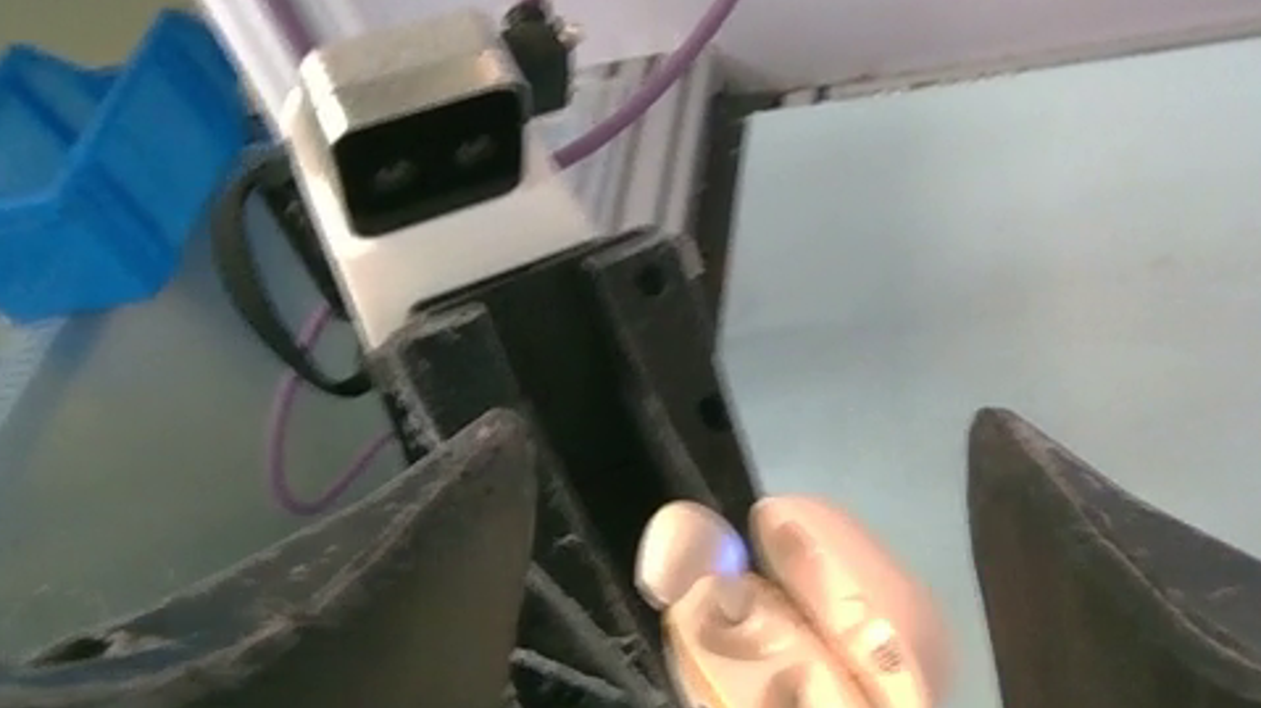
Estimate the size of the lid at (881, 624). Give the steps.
True size: about 4.7 cm
Edge pixels: (774, 495), (941, 695)
Size in the image = sqrt((941 - 774)^2 + (695 - 495)^2) = 261 px
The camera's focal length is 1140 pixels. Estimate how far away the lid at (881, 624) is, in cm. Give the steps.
Depth = focal length * true size / size in the image = 1140 * 4.7 / 261 = 20.5 cm
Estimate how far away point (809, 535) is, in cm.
20.5
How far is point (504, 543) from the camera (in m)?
0.12
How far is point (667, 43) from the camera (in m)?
0.83
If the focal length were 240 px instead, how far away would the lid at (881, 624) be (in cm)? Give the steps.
Depth = focal length * true size / size in the image = 240 * 4.7 / 261 = 4.3 cm
